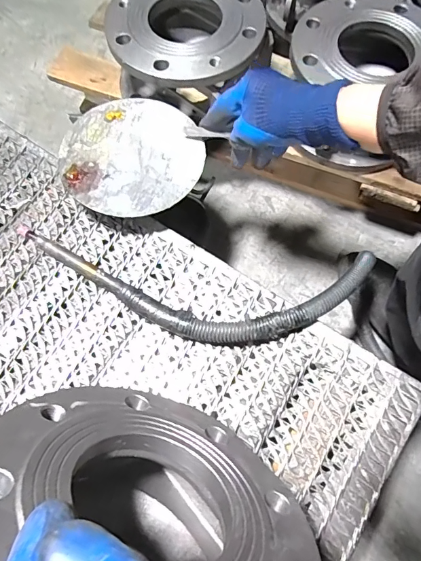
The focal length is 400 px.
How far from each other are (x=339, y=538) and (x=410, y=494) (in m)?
0.262

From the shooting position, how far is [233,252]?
0.696 metres

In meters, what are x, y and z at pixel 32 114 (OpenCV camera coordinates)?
(-0.350, -0.327, 0.794)

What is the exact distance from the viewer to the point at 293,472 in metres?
0.389

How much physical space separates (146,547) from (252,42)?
573 mm

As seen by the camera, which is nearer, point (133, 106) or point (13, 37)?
point (133, 106)

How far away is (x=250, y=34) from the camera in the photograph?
0.533 m

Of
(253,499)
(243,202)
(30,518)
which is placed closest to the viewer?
(30,518)

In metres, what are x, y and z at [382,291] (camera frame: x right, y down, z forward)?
(0.261, 0.016, 0.611)

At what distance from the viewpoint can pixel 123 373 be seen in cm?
42.2

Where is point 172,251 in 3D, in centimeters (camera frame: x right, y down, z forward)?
(-4.5, -3.4, 47.2)

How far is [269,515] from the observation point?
0.853 ft

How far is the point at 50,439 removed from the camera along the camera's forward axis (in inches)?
9.86

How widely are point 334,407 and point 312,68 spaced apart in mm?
416

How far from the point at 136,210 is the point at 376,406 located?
324mm

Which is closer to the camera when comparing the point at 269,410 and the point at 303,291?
the point at 269,410

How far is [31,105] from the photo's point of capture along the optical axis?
2.628 feet

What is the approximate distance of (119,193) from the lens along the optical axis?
45.1cm

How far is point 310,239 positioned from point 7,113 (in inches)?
24.94

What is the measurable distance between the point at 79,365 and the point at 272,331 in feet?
0.676

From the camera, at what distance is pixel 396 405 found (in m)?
0.405

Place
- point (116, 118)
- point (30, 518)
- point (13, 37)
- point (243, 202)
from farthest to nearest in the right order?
point (13, 37)
point (243, 202)
point (116, 118)
point (30, 518)

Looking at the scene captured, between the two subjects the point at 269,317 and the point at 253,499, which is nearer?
the point at 253,499
